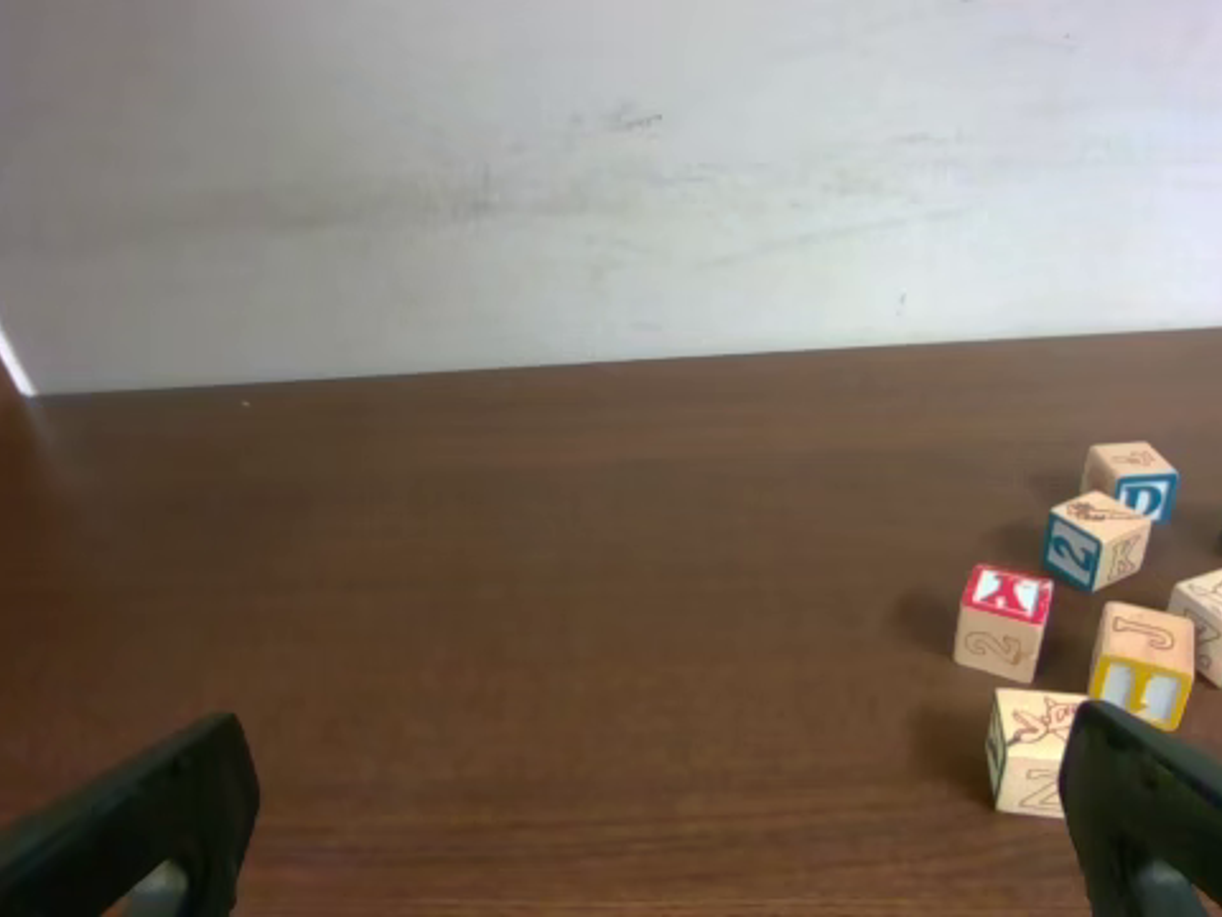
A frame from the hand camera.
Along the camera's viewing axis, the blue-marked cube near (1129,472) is 39.5 cm out.
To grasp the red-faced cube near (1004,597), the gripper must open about 3.0 cm.
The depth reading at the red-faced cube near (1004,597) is 32.6 cm.
